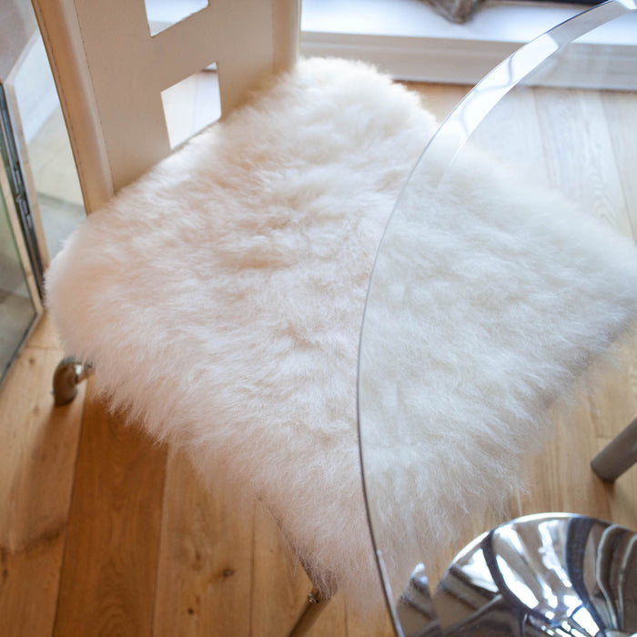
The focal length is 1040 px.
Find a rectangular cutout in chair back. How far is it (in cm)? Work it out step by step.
Position in the image: (191, 105)
Edge pixels: (170, 146), (216, 65)
Size in pixels = sqrt((216 - 170)**2 + (146 - 65)**2) = 93 px
Physical size ~ 10.0 cm
Distance from the camera = focal length * physical size / size in pixels = 1040 * 10.0 / 93 = 111.8 cm
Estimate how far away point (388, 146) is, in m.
0.81
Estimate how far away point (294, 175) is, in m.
0.79
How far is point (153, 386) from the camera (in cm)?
73.5
